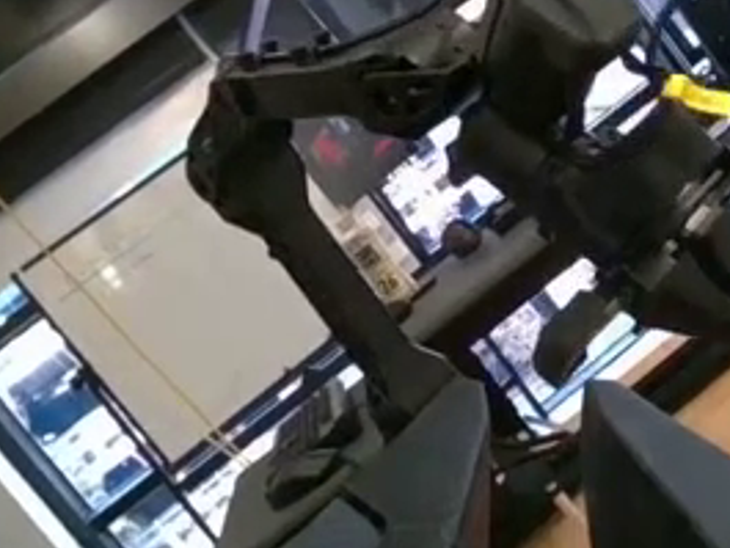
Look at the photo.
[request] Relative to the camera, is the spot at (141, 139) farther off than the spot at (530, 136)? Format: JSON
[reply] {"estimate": true}
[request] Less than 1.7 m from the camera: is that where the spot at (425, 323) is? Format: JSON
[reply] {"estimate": true}
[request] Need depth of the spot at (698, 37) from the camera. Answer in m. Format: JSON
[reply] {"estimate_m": 2.40}
